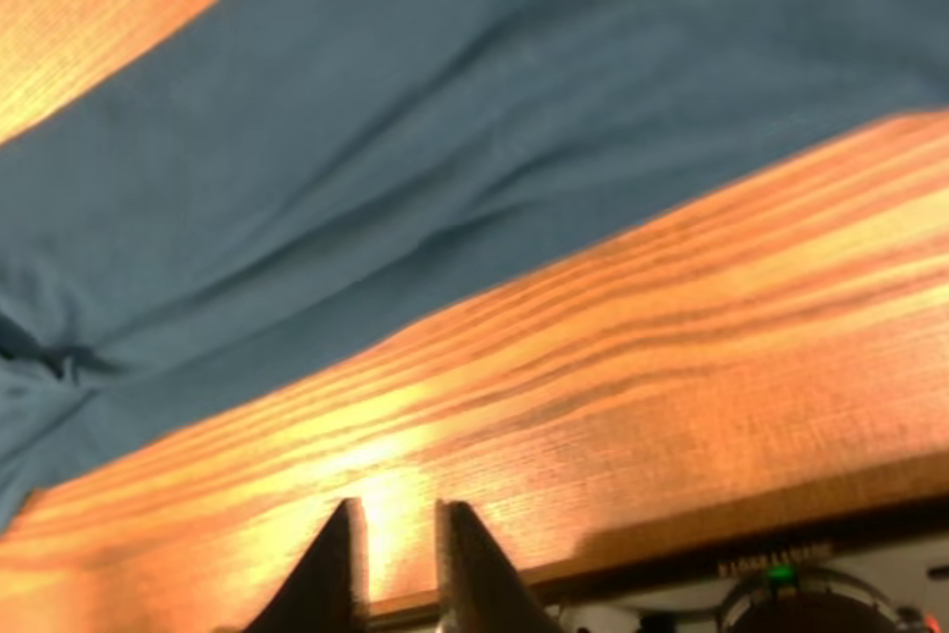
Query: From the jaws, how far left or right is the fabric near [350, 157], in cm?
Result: My estimate is 3.1 cm left.
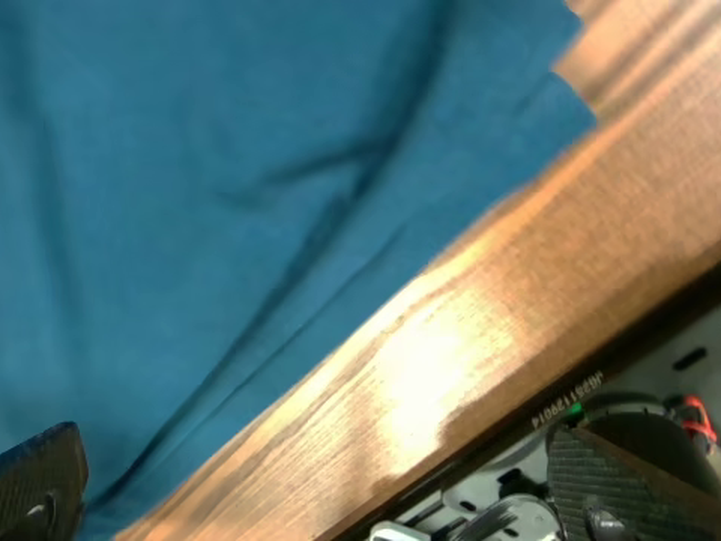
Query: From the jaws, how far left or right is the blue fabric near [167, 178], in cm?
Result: My estimate is 8.1 cm left.
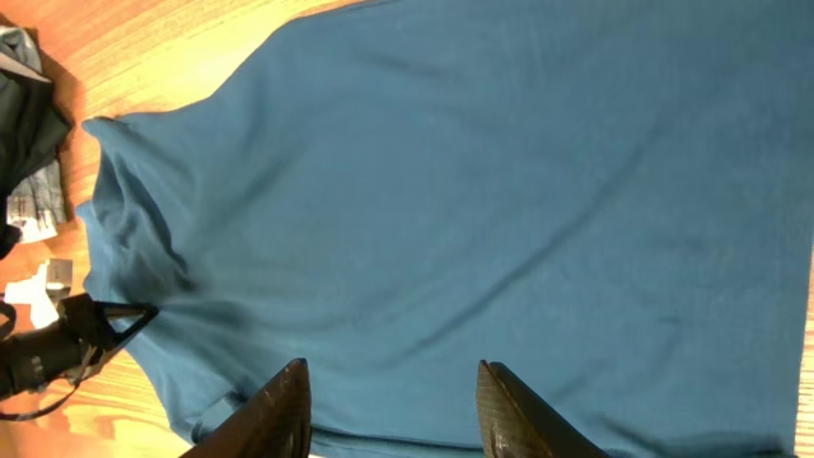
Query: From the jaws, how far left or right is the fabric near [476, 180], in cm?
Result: My estimate is 6.0 cm right.
